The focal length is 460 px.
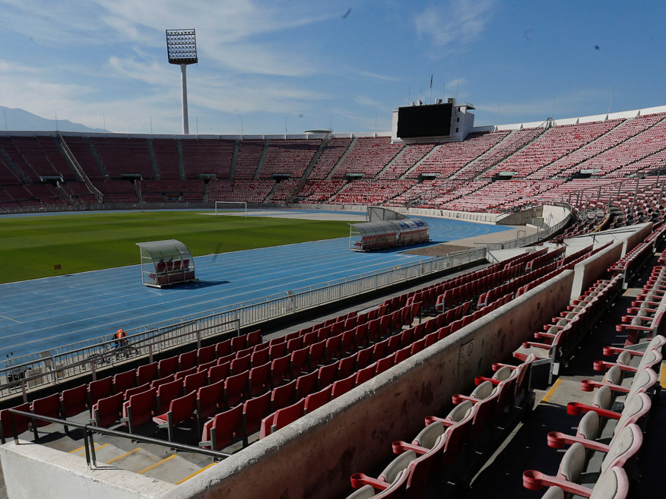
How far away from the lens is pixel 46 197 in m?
61.3

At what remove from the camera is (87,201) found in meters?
63.4

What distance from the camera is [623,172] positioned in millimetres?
54935

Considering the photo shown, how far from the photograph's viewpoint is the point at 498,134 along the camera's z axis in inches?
3039

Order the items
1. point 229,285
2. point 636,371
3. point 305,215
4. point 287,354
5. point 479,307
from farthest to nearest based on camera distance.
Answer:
1. point 305,215
2. point 229,285
3. point 479,307
4. point 287,354
5. point 636,371

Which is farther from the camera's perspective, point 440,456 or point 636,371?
point 636,371

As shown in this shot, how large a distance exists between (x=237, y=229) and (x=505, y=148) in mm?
47925

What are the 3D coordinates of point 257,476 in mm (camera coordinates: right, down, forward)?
(-627, 1843, 3714)

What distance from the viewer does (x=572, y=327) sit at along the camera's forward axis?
8060 mm

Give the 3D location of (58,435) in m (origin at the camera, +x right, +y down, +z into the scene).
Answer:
(-4.57, 3.10, 7.17)

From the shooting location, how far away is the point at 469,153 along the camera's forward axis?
74.0m

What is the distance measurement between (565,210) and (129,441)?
41.0 m

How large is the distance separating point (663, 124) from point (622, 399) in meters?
69.7

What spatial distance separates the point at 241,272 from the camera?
23499 millimetres

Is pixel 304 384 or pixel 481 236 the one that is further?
pixel 481 236

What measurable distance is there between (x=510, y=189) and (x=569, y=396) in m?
57.4

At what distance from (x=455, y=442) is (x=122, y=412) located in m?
5.42

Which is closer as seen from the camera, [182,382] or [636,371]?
[636,371]

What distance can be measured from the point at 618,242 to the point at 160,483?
17852 millimetres

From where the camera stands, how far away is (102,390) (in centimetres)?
787

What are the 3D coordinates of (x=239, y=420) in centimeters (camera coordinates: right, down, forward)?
(-136, 244, 651)

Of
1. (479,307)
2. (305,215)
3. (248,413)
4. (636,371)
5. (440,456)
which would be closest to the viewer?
(440,456)

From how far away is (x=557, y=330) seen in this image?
8215mm
